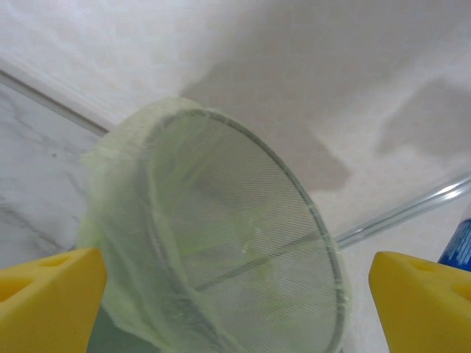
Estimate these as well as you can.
the bin near (221, 242) lateral offset from the fingertips (centimeters; positive means left): 2.7
forward distance from fingertips along the tool axis to the bin near (221, 242) (centimeters): 27.4
